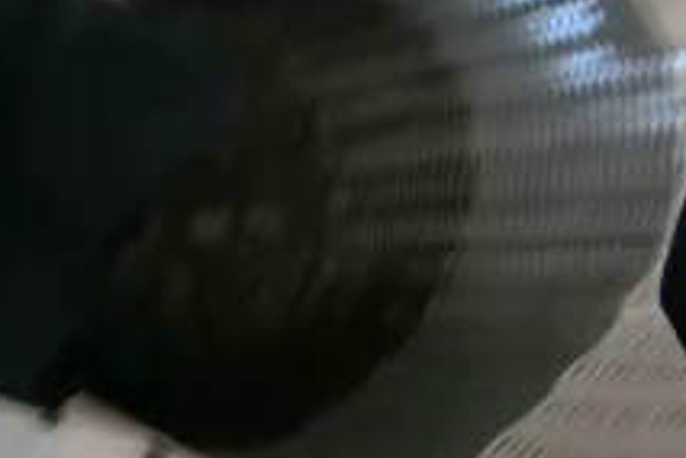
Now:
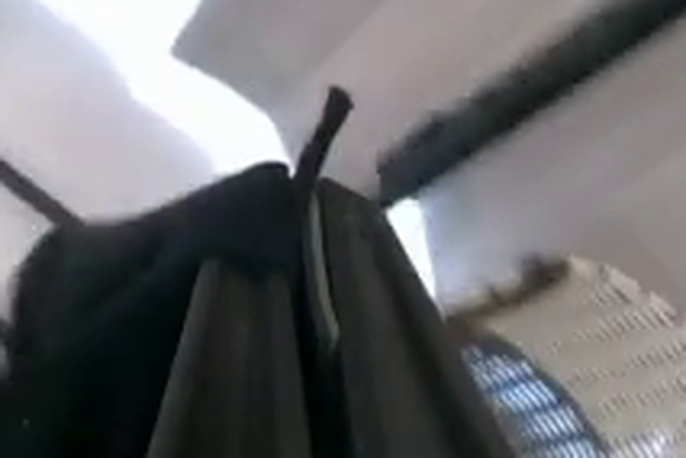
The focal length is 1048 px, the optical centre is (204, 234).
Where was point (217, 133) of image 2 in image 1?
out of view
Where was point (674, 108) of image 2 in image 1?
out of view
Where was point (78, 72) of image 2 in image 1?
out of view
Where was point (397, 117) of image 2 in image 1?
out of view
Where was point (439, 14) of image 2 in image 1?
out of view
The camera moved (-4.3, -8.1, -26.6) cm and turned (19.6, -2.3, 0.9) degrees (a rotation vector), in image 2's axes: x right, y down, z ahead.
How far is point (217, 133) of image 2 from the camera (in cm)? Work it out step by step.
Same point in image 1: out of view, so can't triangulate
Depth ≈ 115.1 cm
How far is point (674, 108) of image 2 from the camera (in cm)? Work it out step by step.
Same point in image 1: out of view, so can't triangulate
Depth ≈ 90.8 cm
